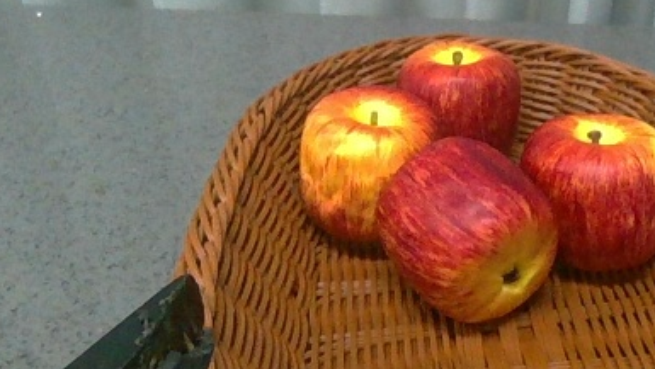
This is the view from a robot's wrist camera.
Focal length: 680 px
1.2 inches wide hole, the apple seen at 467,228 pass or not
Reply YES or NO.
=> NO
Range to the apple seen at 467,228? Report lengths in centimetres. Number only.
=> 25
